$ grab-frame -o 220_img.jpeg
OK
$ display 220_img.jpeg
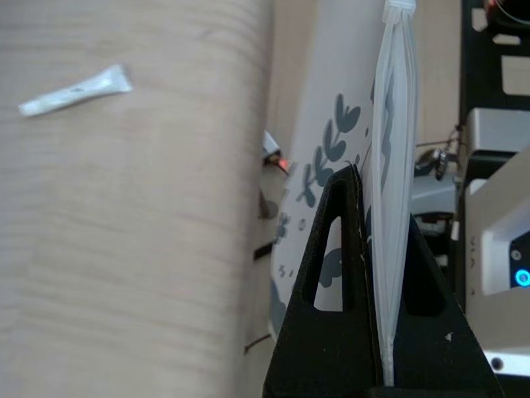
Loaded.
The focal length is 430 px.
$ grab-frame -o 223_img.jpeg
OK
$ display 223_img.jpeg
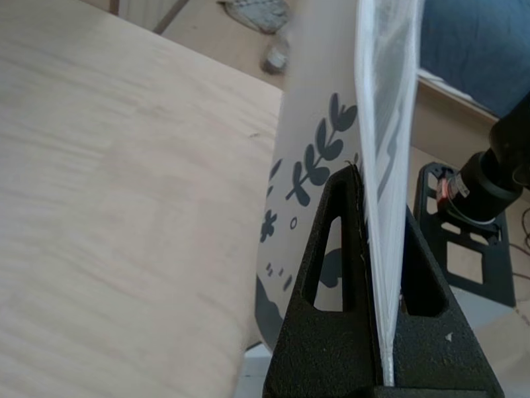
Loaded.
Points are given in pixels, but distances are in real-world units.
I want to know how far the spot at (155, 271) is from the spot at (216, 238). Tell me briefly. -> About 4.5 cm.
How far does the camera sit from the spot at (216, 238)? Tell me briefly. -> Around 29.4 cm.
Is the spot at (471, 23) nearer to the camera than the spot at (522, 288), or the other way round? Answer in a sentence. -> I'd say the spot at (471, 23).
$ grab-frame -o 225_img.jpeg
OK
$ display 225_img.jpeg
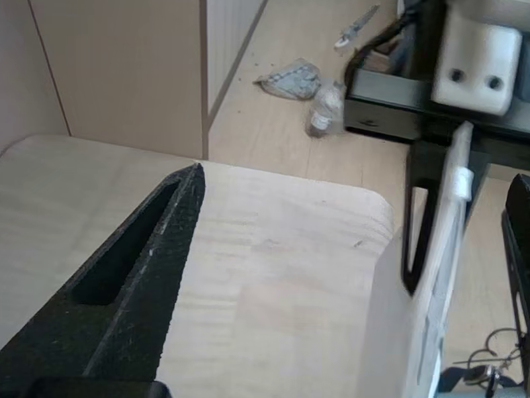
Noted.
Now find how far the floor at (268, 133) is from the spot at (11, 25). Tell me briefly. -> Roughly 124.5 cm in a straight line.
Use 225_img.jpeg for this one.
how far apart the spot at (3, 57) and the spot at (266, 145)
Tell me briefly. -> About 117.8 cm apart.
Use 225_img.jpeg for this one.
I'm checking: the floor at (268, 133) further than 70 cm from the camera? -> yep
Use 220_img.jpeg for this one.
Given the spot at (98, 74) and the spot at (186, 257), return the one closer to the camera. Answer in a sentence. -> The spot at (186, 257) is closest.
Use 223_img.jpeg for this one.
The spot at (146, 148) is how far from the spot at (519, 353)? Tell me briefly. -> roughly 31.8 cm
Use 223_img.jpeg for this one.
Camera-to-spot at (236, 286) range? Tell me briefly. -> 28.1 cm or so.
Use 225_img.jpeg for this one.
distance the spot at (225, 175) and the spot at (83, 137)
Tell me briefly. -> About 13.6 cm apart.
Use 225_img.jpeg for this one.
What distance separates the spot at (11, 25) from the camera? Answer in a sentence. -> It's about 34.5 cm away.
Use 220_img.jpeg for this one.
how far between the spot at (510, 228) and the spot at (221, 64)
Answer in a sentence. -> That's roughly 28.2 cm.
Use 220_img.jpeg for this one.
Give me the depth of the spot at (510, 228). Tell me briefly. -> Somewhere near 35.6 cm.
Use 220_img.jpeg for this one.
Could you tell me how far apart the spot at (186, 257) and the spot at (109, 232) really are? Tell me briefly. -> Best guess: 5.4 cm.
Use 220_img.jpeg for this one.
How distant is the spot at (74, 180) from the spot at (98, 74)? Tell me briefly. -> Close to 8.3 cm.
